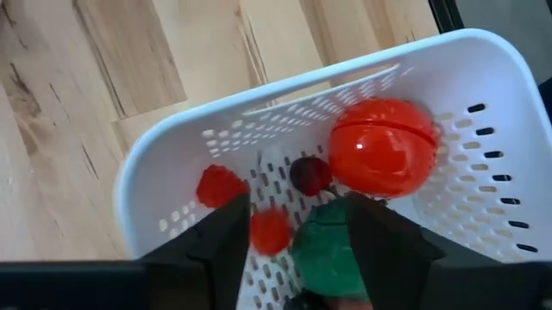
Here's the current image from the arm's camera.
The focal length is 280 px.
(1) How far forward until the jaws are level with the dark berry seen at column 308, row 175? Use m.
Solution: Approx. 0.05m.
